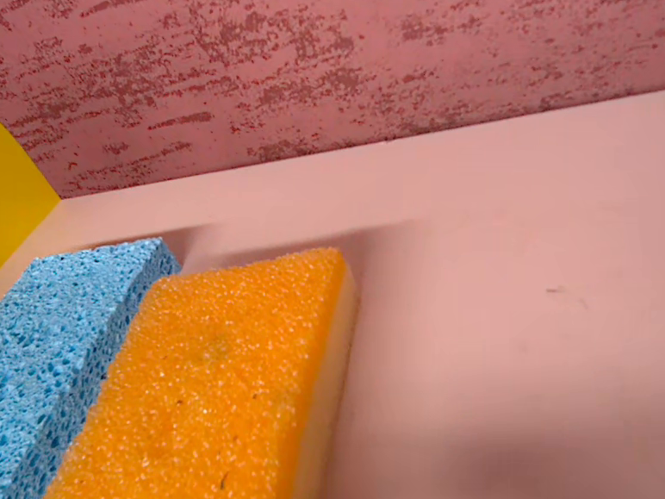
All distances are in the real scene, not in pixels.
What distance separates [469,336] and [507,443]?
33 millimetres

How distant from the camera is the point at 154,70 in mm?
440

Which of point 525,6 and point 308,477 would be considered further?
point 525,6

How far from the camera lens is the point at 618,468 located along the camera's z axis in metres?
0.118

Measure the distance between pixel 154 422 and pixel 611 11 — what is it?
30.9 centimetres

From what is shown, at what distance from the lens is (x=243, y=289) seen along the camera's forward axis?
17.4cm

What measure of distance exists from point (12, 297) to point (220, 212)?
3.73 inches

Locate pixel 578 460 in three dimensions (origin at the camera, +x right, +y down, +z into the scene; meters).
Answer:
(0.052, 0.043, 0.122)

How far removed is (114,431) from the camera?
0.148m

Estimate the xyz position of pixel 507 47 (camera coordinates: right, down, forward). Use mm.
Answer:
(100, -107, 355)

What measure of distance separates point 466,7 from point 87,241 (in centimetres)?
24.0

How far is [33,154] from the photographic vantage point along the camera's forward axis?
0.550 metres

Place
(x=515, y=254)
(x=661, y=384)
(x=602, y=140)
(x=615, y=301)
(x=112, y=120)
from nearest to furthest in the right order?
(x=661, y=384)
(x=615, y=301)
(x=515, y=254)
(x=602, y=140)
(x=112, y=120)

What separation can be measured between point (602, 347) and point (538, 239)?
0.043m

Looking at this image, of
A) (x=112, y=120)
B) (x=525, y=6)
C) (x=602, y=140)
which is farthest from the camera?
(x=112, y=120)

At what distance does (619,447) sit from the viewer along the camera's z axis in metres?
0.121

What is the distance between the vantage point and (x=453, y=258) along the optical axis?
18.3cm

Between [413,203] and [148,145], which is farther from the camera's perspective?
[148,145]

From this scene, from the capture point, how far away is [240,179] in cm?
27.6

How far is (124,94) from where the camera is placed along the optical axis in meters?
0.464

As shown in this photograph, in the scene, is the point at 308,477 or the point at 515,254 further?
the point at 515,254

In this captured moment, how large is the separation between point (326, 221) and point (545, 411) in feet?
0.375

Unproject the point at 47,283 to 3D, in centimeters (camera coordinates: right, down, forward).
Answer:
(-11.9, 1.4, 23.8)
